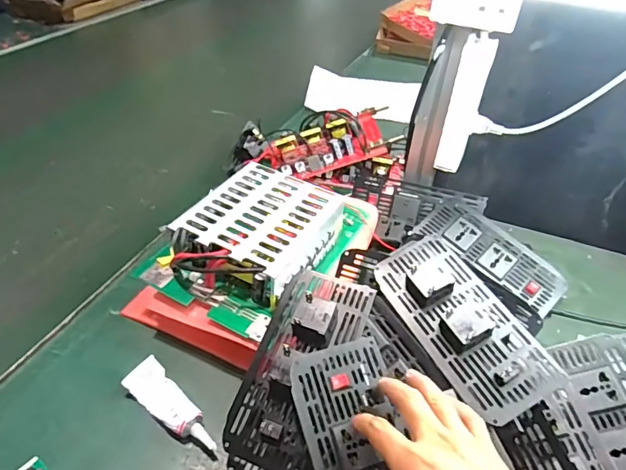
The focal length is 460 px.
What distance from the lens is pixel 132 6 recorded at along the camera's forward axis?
4.831 feet

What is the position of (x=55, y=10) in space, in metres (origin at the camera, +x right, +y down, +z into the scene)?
(-0.719, -0.626, 1.277)

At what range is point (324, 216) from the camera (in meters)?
0.53

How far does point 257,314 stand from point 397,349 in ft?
0.48

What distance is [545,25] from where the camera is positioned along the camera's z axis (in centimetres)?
55.0

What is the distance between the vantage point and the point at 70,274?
591 mm

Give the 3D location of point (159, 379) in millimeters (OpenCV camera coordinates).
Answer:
(-155, 146, 462)

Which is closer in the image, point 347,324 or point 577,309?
point 347,324

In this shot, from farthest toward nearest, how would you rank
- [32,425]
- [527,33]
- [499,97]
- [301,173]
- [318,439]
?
[301,173] → [499,97] → [527,33] → [32,425] → [318,439]

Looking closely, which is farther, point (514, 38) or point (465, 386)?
point (514, 38)

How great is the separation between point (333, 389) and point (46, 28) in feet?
4.57

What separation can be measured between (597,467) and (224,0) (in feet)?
6.27

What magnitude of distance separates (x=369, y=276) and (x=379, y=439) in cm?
19.9

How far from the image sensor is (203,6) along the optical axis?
5.707ft

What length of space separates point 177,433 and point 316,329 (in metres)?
0.16

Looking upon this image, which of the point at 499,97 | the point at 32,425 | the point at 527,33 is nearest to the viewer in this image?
the point at 32,425

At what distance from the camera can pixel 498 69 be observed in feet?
1.98

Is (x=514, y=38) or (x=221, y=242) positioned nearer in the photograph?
(x=221, y=242)

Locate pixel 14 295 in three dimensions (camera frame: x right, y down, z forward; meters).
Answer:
(-0.366, 0.074, 0.562)

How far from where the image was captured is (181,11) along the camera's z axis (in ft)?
5.46

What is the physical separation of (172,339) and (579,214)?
23.23 inches

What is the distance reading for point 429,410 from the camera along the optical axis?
1.094 feet

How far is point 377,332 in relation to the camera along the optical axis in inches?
17.77
